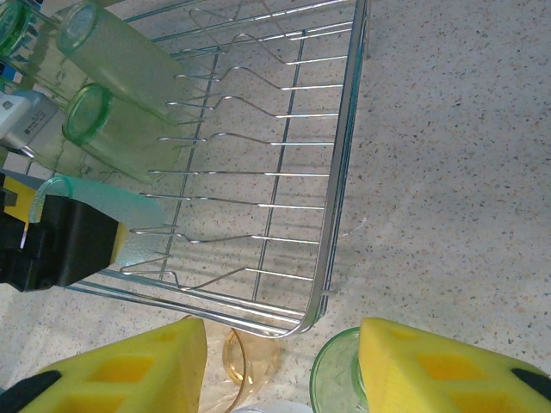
The depth of the amber cup at (250, 357) is 30.2 centimetres.
The distance from the camera to the point at (264, 242) is 29.2 centimetres.
The estimated depth of the green cup at (340, 379) from the camera is 19.7 centimetres.
